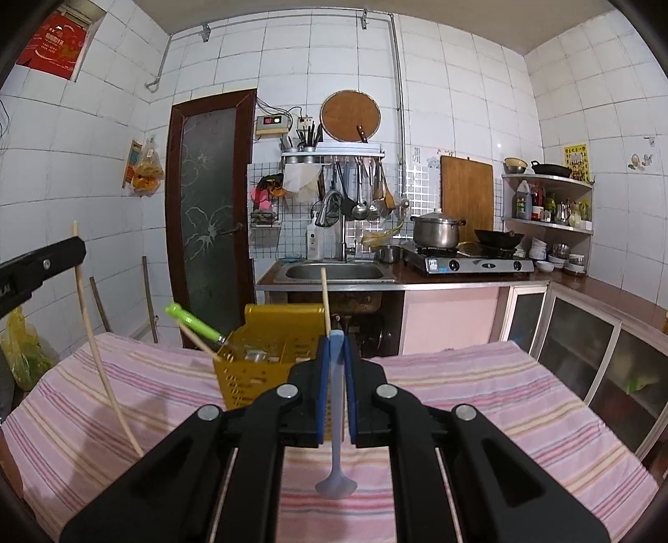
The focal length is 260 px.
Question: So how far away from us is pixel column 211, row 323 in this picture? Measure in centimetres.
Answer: ~168.6 centimetres

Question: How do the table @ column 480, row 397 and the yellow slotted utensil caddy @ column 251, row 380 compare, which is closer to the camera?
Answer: the yellow slotted utensil caddy

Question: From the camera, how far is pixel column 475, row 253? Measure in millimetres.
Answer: ~1249 millimetres

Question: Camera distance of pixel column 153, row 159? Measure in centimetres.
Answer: ~127.7 centimetres

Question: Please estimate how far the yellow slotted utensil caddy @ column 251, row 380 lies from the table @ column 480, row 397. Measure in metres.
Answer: ~0.348 metres

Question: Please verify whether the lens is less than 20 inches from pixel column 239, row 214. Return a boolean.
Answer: false

